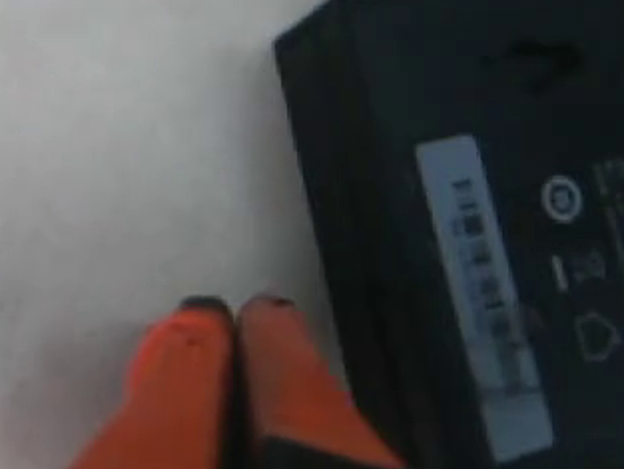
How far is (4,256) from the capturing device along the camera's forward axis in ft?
0.428

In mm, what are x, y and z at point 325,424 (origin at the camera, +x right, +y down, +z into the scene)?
(1, 17, 90)

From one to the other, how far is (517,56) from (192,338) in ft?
0.203

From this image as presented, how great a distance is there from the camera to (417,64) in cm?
12.9

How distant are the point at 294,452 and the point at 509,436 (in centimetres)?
4.9

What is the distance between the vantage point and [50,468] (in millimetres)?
130

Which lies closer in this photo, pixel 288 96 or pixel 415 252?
pixel 415 252

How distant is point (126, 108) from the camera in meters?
0.139

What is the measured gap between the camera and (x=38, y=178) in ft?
0.437

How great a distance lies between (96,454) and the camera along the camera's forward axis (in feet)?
0.271

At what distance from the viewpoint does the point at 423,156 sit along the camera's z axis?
127mm

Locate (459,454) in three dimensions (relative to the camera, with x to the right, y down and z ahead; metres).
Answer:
(0.018, 0.026, 0.126)

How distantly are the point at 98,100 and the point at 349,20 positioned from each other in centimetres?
3.8

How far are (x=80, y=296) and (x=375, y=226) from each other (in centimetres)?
4.1

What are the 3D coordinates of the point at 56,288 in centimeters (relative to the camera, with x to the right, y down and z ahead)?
(-3.5, 0.7, 13.3)

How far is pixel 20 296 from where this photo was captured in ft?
0.429

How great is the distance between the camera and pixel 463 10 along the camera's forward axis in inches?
5.21

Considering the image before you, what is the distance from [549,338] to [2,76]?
0.081 m

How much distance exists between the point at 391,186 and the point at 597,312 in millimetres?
32
